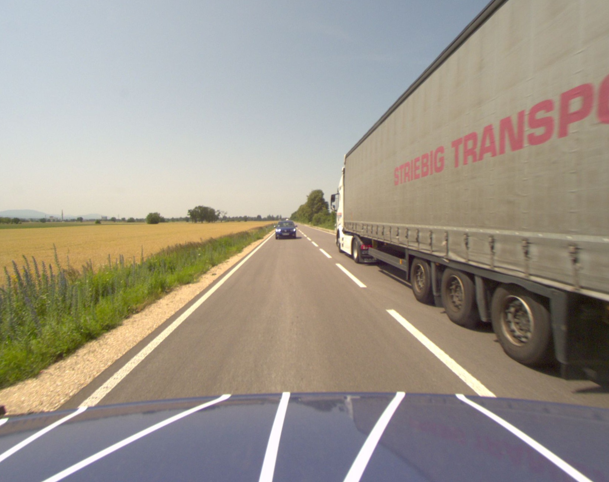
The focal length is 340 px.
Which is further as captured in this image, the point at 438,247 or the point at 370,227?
the point at 370,227

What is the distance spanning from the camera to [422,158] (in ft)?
19.0

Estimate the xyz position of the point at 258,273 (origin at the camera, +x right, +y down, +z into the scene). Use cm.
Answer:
(-148, 101, 1083)

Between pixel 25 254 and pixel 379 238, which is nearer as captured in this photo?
pixel 379 238

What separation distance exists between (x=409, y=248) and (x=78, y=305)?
639 cm

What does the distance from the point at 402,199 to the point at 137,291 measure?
6403 mm

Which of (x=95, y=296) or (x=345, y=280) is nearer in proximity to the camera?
(x=95, y=296)

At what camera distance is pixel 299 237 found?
1193 inches

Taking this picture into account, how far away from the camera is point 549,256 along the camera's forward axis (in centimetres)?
306

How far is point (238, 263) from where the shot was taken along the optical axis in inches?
528

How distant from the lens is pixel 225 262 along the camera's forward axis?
14398mm

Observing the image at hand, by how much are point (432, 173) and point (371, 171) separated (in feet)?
13.6

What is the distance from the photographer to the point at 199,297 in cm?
777

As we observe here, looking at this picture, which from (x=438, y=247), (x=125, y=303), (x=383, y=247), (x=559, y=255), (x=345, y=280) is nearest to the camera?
(x=559, y=255)

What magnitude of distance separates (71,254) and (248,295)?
20.2 meters

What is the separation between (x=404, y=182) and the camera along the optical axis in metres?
6.66

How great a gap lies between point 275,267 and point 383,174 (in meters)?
5.50

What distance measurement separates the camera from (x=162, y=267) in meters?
10.2

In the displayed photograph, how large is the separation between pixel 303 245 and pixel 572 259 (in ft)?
62.6

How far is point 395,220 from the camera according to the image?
7.11 metres

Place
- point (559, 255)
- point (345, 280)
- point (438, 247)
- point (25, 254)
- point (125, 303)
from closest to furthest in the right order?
1. point (559, 255)
2. point (438, 247)
3. point (125, 303)
4. point (345, 280)
5. point (25, 254)

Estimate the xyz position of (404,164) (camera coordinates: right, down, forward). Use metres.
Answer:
(1.96, -1.51, 6.68)

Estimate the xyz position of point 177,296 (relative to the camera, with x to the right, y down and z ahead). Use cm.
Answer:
(-313, 134, 827)
